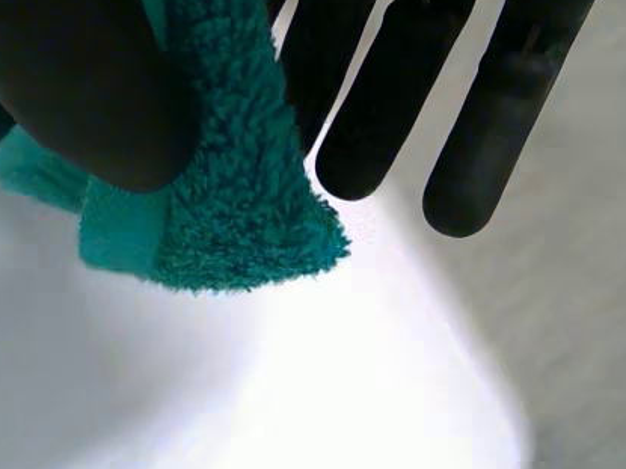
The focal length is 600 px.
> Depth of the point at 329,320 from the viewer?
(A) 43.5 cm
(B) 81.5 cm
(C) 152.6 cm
A
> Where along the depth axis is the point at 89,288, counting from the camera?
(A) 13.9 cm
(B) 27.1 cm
B
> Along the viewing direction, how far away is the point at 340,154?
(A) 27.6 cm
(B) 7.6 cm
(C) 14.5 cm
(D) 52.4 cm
C
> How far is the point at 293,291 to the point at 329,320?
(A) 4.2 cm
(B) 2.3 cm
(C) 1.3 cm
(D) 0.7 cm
A
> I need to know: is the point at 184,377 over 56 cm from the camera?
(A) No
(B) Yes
A
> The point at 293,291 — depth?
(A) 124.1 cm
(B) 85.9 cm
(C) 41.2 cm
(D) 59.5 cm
C
